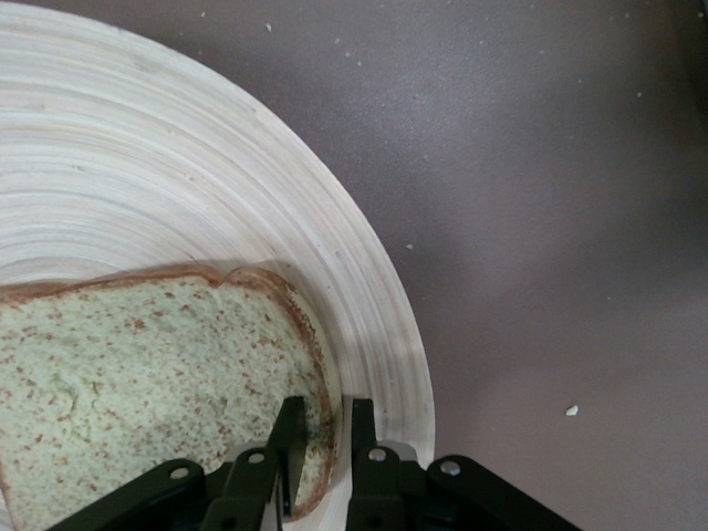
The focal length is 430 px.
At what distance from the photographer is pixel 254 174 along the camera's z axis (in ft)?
0.470

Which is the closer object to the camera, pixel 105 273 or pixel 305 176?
pixel 305 176

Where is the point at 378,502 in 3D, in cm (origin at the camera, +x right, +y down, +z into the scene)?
(0.5, 5.0, 9.1)

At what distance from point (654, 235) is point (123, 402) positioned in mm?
231

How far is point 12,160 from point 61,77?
38mm

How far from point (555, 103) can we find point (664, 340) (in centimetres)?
11.8

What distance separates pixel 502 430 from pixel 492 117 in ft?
0.459

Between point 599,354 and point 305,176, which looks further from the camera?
point 599,354

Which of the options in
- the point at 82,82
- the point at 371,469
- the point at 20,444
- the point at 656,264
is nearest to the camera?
the point at 371,469

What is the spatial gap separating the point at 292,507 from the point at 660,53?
219 mm

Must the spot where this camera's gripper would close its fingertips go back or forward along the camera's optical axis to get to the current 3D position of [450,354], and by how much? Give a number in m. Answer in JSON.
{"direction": "forward", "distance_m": 0.028}

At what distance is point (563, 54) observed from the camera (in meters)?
0.172

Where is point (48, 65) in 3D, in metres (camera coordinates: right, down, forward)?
(-0.099, -0.064, 0.136)

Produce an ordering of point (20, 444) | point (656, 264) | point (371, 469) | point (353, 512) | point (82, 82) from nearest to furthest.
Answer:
point (353, 512) < point (371, 469) < point (82, 82) < point (20, 444) < point (656, 264)

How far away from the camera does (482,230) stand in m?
0.183

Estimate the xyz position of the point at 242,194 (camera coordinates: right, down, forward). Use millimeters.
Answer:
(-39, -25, 147)

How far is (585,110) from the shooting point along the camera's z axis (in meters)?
0.176

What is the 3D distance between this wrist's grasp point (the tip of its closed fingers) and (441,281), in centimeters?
7.5

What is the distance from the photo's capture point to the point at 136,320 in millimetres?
157

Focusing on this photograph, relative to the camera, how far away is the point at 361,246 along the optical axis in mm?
145

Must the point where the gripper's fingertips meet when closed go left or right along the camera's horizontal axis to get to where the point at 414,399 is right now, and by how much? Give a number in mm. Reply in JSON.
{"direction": "right", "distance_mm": 31}

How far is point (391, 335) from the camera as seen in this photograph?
15.0cm

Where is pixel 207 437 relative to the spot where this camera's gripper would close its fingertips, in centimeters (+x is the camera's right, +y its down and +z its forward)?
(-4.7, 0.6, 0.1)

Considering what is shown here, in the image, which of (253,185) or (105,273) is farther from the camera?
(105,273)

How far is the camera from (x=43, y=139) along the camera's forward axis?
14.8 centimetres

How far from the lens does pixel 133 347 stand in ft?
0.523

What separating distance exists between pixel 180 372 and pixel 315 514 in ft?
0.261
